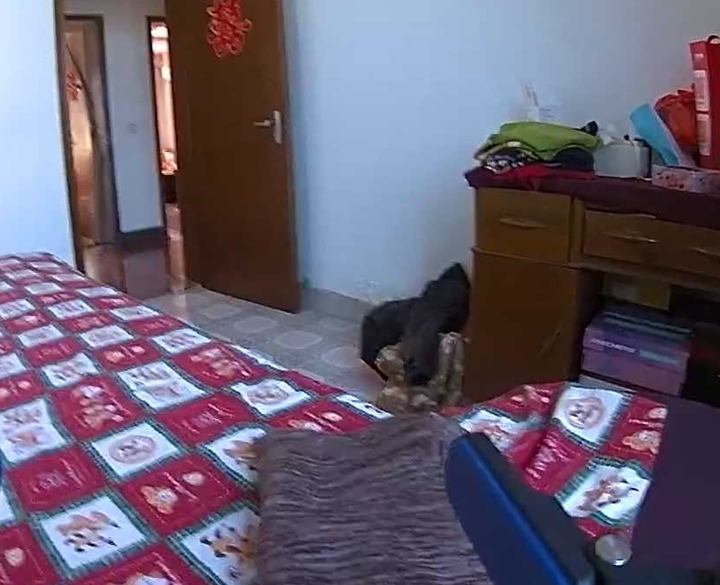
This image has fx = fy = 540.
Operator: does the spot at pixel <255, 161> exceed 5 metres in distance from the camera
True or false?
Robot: False.
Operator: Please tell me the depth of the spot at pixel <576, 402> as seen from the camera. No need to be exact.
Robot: Approximately 0.57 metres.
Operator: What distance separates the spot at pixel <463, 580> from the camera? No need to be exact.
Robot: Approximately 0.35 metres.
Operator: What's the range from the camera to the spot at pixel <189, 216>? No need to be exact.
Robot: Approximately 3.07 metres.
